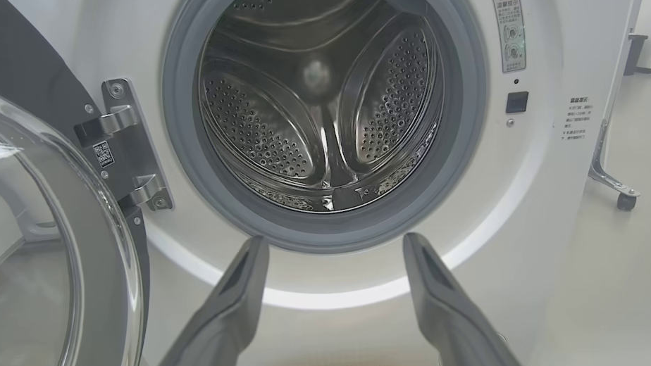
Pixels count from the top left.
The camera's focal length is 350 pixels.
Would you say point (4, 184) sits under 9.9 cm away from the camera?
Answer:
no
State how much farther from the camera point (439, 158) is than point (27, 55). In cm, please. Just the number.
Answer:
15.0
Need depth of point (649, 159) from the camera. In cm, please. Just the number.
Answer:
129.5
